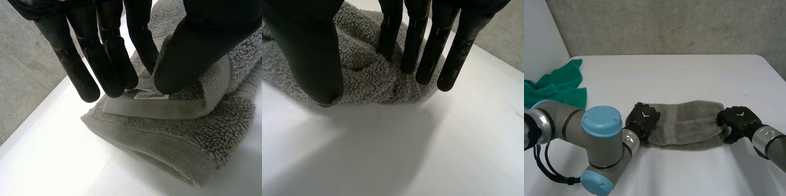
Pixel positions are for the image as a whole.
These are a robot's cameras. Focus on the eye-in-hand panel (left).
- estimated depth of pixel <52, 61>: 62.4 cm
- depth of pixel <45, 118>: 41.4 cm
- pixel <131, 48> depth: 36.9 cm
